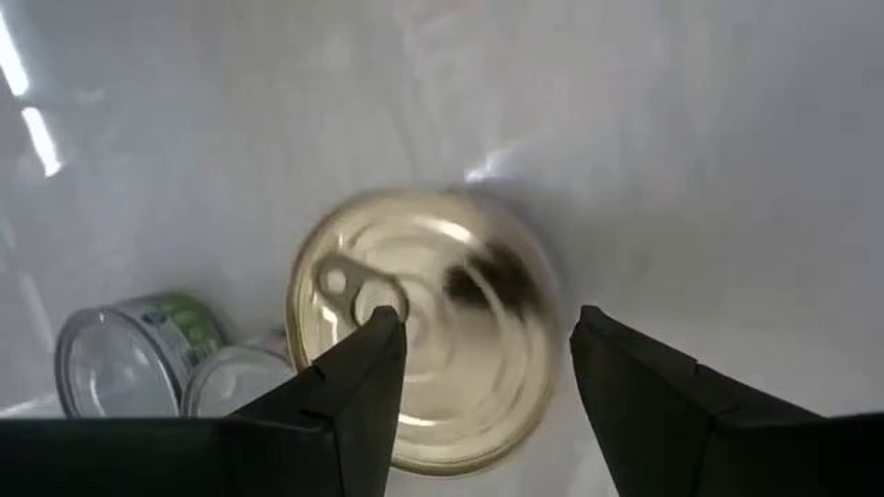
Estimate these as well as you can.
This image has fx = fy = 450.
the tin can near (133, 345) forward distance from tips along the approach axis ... 77 mm
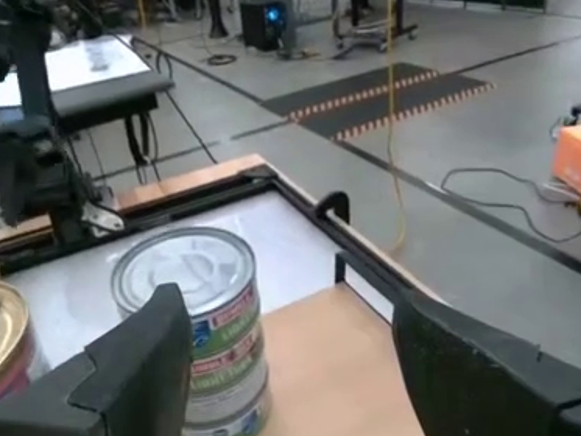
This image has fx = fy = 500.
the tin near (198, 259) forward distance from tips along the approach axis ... 181 mm
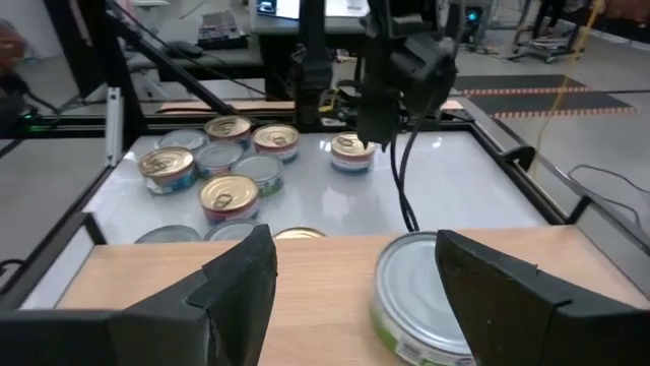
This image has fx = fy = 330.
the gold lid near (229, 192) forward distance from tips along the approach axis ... 359 mm
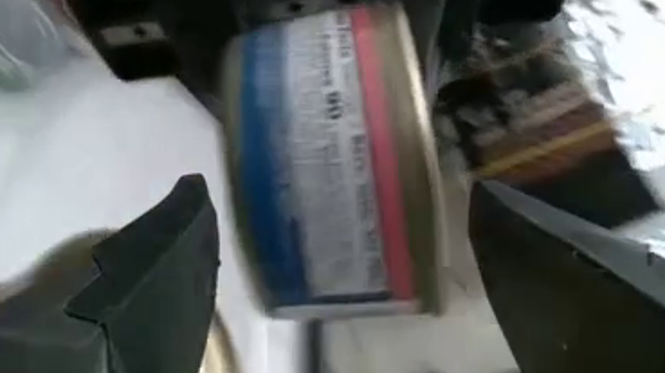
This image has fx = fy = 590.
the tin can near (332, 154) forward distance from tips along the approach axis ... 23 mm
